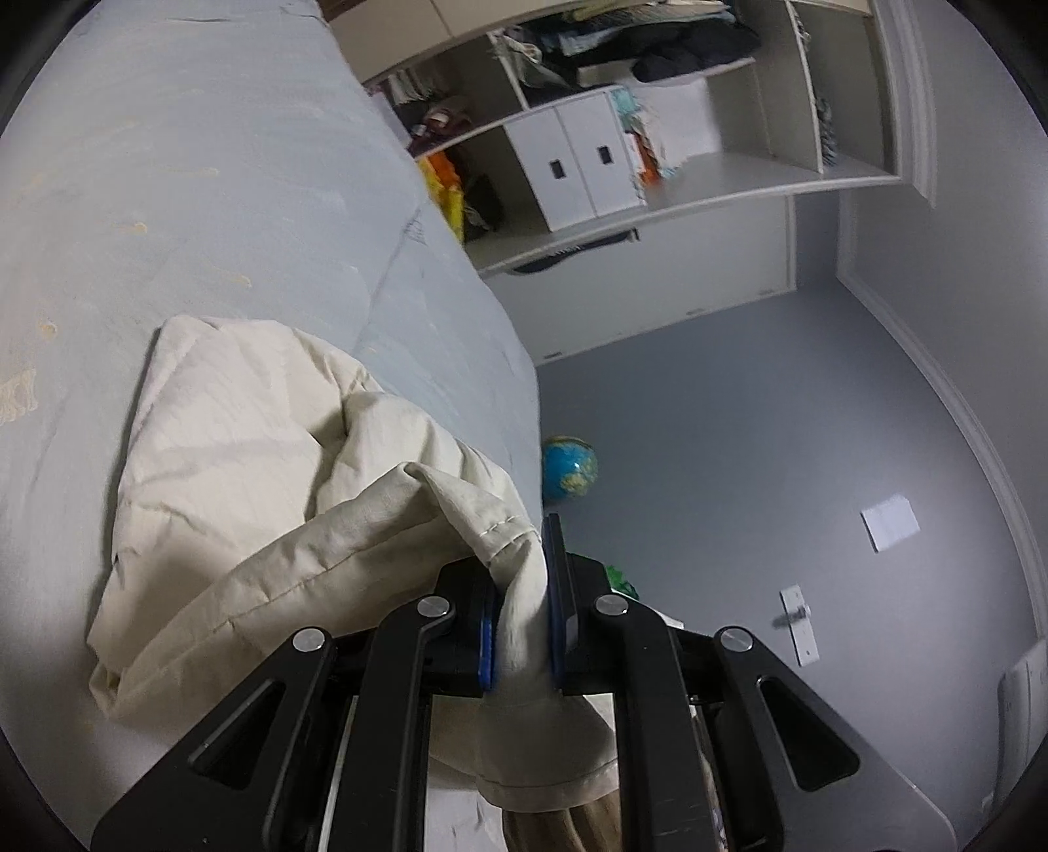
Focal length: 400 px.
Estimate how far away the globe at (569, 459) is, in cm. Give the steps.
Real size ≈ 28.3 cm
Edge pixels: (569, 436), (571, 499)
Size in pixels = sqrt((571 - 569)^2 + (499 - 436)^2) = 63 px
Distance from the camera = focal length * real size / size in pixels = 400 * 28.3 / 63 = 179.7 cm
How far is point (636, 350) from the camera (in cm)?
238.1
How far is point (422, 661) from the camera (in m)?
0.061
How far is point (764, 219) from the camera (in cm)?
183.6
